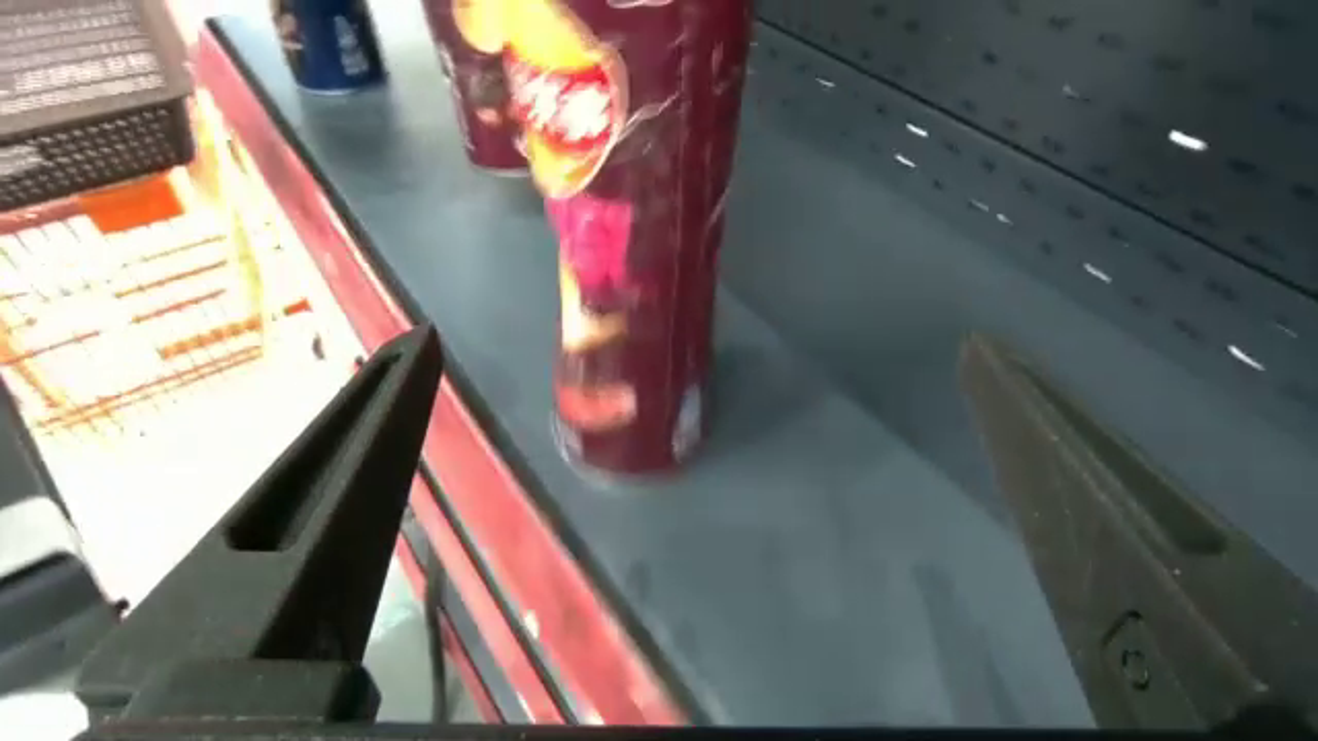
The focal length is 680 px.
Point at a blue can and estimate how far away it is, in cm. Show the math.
Pixel: (344, 58)
Edge pixels: (284, 51), (373, 32)
Size in pixels = √((373 - 284)² + (51 - 32)²) = 91 px
Physical size ≈ 6.2 cm
Distance = focal length · physical size / size in pixels = 680 · 6.2 / 91 = 46.3 cm
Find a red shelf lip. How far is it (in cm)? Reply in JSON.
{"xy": [569, 620], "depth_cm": 26.0}
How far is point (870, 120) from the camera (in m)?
0.43
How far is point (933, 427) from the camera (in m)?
0.31
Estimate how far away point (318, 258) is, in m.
0.42
